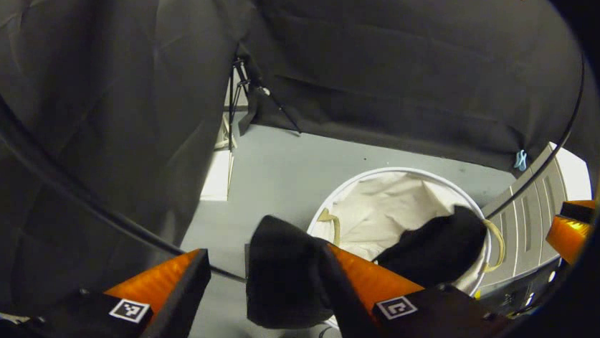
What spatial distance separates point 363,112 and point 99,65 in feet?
3.24

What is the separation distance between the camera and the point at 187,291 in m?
0.09

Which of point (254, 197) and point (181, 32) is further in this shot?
point (254, 197)

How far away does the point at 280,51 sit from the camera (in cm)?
75.8

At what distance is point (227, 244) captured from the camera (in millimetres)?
899

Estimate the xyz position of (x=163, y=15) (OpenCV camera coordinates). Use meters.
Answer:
(-0.385, -0.517, 0.440)

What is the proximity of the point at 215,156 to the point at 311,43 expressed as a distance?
0.74 metres

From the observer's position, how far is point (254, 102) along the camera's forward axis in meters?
0.96

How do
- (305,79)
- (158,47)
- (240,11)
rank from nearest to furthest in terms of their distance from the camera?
(158,47)
(240,11)
(305,79)

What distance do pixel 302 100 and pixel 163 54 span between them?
0.61 meters

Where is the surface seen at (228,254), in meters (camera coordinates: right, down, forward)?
(-0.287, 0.416, 0.876)

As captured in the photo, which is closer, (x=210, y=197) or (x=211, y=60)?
(x=211, y=60)

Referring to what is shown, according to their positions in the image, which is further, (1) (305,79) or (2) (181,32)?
(1) (305,79)

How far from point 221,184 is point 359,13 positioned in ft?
3.21

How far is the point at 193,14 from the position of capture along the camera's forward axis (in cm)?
53.2

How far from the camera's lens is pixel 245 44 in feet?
2.38

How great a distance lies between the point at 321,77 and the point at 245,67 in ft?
0.99

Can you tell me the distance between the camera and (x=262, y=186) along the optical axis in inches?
40.00

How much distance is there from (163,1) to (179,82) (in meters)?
0.33

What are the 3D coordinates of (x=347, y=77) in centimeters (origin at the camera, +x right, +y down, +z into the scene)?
(19.6, -39.5, 81.3)

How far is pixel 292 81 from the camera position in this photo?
34.23 inches

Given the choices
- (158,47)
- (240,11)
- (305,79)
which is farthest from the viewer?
(305,79)

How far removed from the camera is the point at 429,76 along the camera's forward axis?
71.7 cm
